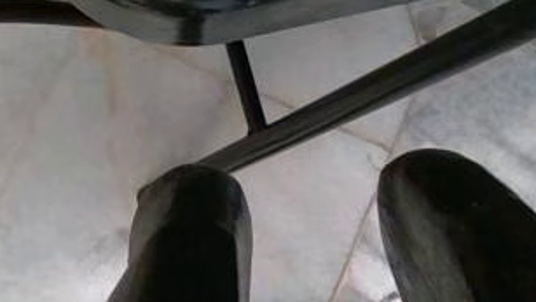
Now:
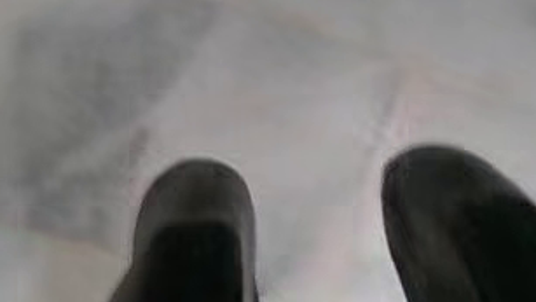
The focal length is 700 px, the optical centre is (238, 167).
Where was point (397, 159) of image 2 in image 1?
on the gripper
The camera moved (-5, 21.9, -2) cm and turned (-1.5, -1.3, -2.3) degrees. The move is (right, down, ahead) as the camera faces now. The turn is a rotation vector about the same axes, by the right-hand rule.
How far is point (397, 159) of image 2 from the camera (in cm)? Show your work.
Match in image 1: it moves with the camera, so can't triangulate
Estimated depth ≈ 9.9 cm
